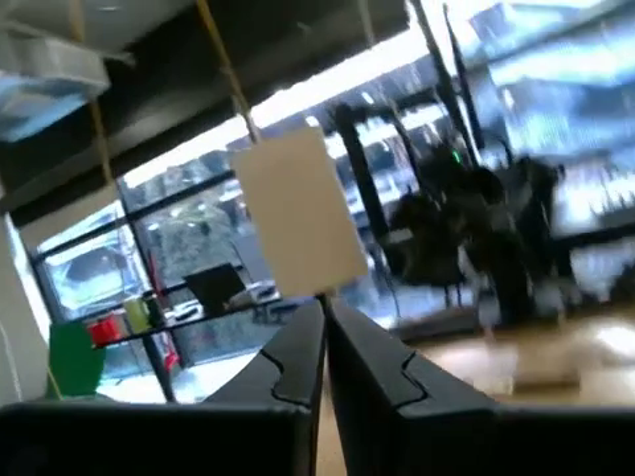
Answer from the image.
Determine the distance from the spot at (56, 290) to the spot at (386, 150). I need it in m.
3.33 m
Could you tell me how far apart the spot at (295, 82) and the spot at (401, 451) really are in m?
3.16 m
What's the camera's distance to the spot at (115, 381) in m?
3.51 m
does the spot at (386, 150) exceed 4.9 m in distance from the camera
Write 1 for yes and 0 for no.
0
Measure the straight-line distance from the spot at (626, 234) to the spot at (115, 381). I need it in m.
3.72 m
